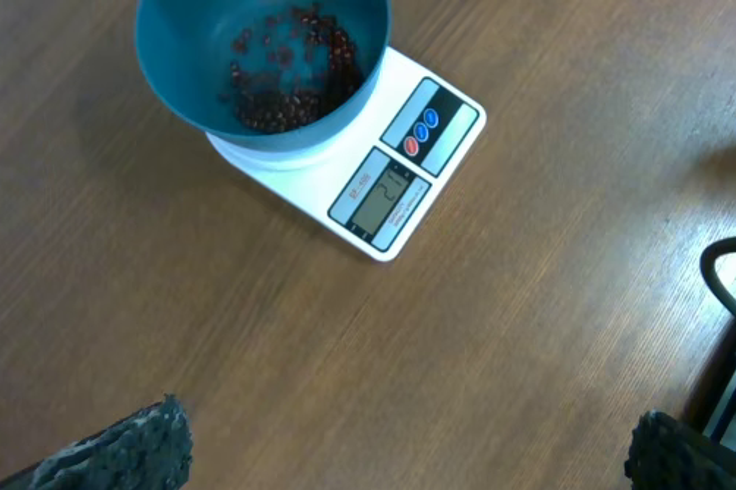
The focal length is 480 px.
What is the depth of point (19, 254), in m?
0.390
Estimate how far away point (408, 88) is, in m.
0.389
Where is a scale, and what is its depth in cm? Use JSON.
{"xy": [364, 181], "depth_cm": 37.7}
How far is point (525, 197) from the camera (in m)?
0.394
